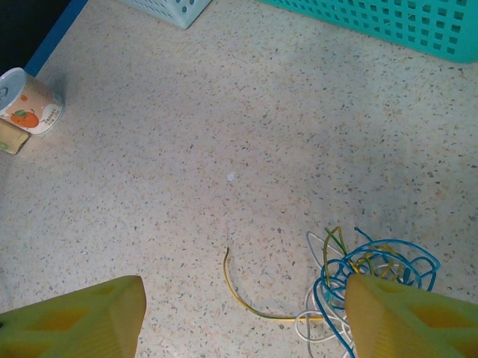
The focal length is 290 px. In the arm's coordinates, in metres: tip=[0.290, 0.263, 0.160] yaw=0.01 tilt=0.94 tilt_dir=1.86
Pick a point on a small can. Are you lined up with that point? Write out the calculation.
Small can: pixel (25, 104)
Spot straight below the gripper: (314, 303)
Offset right in the image ≈ -0.347 m
Offset up in the image ≈ 0.252 m
Image right, in the arm's axes = (cos(yaw), sin(yaw)) = (cos(0.01), sin(0.01)) = (1.000, 0.010)
Image up, in the arm's axes = (-sin(yaw), cos(yaw)) = (-0.010, 1.000)
Move = offset right · image right + offset up · image up = -0.347 · (1.000, 0.010) + 0.252 · (-0.010, 1.000) = (-0.350, 0.249) m
Target = tip + move = (0.290, 0.263) + (-0.350, 0.249) = (-0.060, 0.512) m
Distance to move = √((-0.350)² + 0.249²) = 0.430 m
Lined up (within 0.02 m)? 0.430 ≥ 0.02, so no
